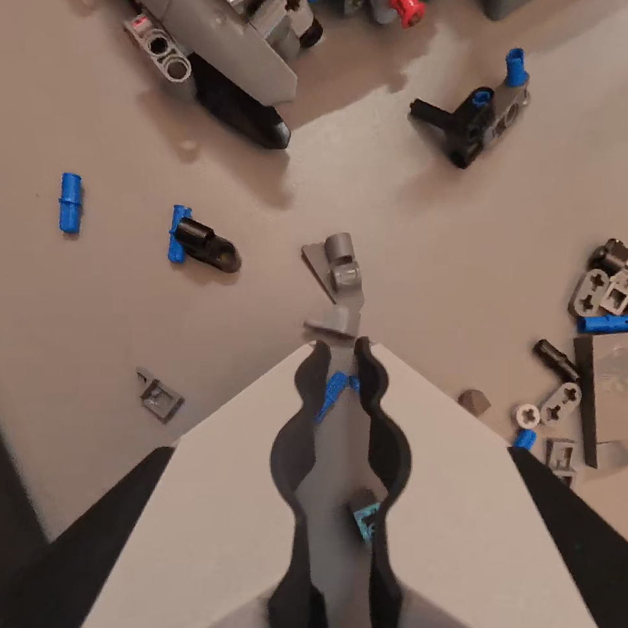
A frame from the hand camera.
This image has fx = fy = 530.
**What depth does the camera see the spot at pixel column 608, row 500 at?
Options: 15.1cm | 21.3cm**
15.1cm

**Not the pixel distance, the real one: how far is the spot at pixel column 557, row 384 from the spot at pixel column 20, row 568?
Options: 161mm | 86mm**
161mm

